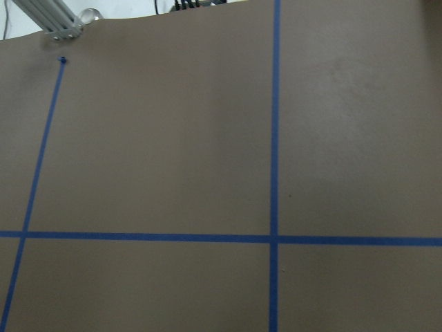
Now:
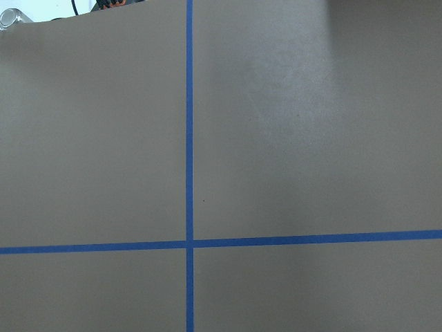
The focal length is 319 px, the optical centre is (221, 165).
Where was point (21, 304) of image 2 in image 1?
[91, 289]
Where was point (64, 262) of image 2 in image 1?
[139, 249]
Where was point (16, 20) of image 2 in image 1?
[94, 19]
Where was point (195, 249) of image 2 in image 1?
[279, 244]
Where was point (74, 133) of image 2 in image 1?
[155, 123]
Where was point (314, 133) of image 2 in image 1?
[412, 134]
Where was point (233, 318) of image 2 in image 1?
[322, 321]
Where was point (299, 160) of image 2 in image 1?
[395, 160]
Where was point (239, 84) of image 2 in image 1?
[329, 81]
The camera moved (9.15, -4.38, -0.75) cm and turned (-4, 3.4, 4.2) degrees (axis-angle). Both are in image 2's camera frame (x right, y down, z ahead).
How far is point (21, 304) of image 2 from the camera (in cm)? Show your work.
In image 1: (91, 289)
Lens distortion: small
With the camera's turn undone = (91, 289) rotated by (4, -3.4, -4.2) degrees = (81, 277)
Disparity in x = 81 − 21 = 60 px
Pixels from centre = 81 − 221 = -140 px
Depth = (focal length × move right − pixels from centre × move ahead) / disparity = (319 × 9.15 − (-140) × (-0.75)) / 60 = (2918.85 − 105) / 60 = 2813.85 / 60 = 46.9 cm
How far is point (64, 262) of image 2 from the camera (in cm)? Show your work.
In image 1: (139, 249)
Lens distortion: small
With the camera's turn undone = (139, 249) rotated by (4, -3.4, -4.2) degrees = (126, 233)
Disparity in x = 126 − 64 = 62 px
Pixels from centre = 126 − 221 = -95 px
Depth = (focal length × move right − pixels from centre × move ahead) / disparity = (319 × 9.15 − (-95) × (-0.75)) / 62 = (2918.85 − 71.25) / 62 = 2847.6 / 62 = 45.9 cm
